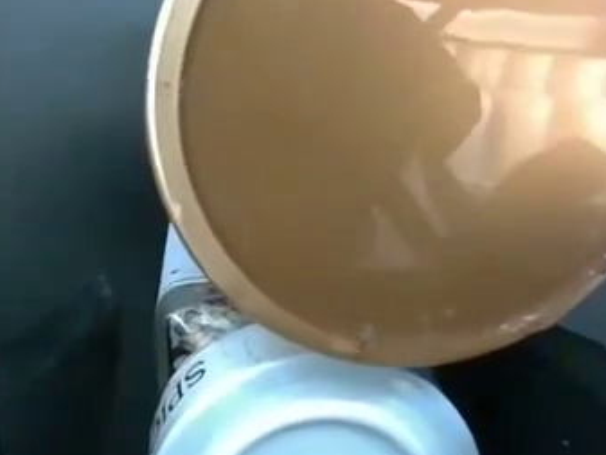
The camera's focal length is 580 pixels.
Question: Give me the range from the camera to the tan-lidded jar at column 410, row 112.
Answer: 0.066 m

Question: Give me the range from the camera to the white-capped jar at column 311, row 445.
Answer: 0.075 m

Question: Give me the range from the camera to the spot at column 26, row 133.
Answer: 0.167 m

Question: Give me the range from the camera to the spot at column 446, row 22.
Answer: 0.065 m

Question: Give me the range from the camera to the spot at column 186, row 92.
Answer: 0.061 m

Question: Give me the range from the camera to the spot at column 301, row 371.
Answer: 0.077 m

